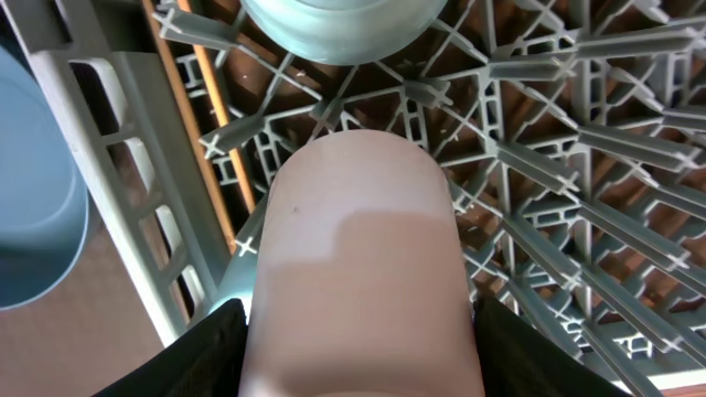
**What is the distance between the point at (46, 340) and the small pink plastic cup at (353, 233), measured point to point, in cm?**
37.2 cm

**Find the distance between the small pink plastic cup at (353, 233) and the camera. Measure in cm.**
8.4 cm

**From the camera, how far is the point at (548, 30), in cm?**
21.3 cm

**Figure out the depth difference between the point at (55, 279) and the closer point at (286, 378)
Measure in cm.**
16.9 cm

